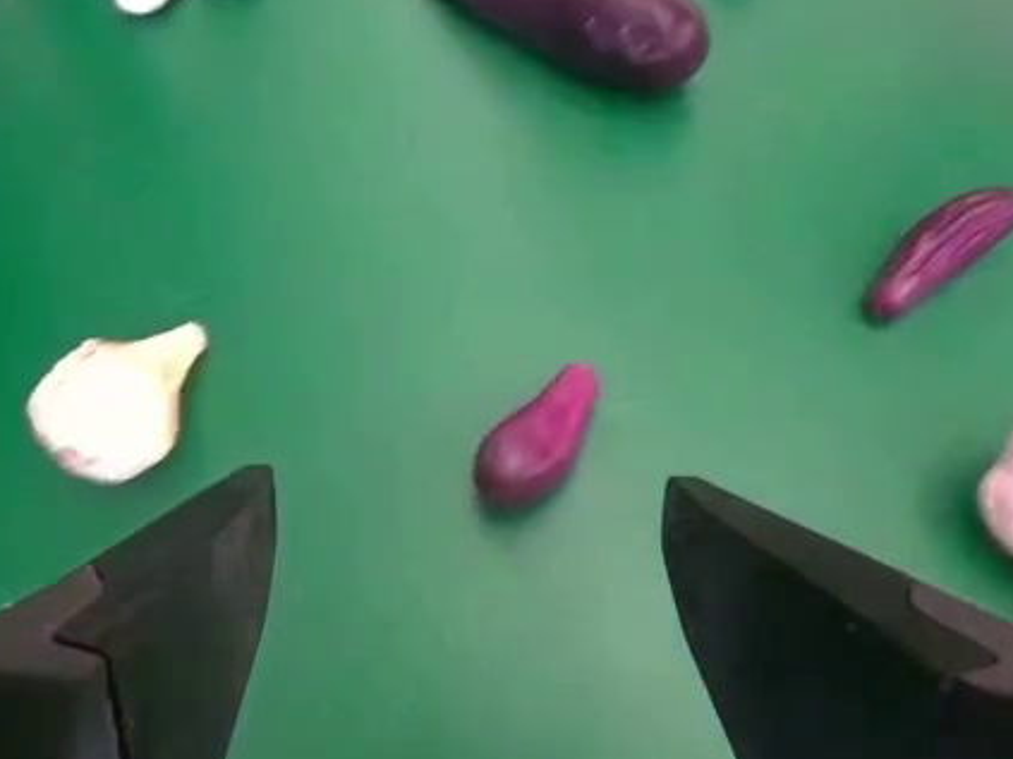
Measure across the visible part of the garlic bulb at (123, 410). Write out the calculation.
Actual span ~ 4.3 cm
Edge pixels: (112, 344), (134, 476)
Span in the image = sqrt((134 - 112)**2 + (476 - 344)**2) = 134 px
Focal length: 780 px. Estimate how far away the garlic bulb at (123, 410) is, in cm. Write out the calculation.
Distance from the camera = focal length * actual span / span in the image = 780 * 4.3 / 134 = 25.0 cm
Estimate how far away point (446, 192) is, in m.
0.307
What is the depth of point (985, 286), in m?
0.256
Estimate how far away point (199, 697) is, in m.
0.076
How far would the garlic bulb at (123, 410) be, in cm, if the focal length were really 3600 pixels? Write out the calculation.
Distance from the camera = focal length * actual span / span in the image = 3600 * 4.3 / 134 = 115.5 cm
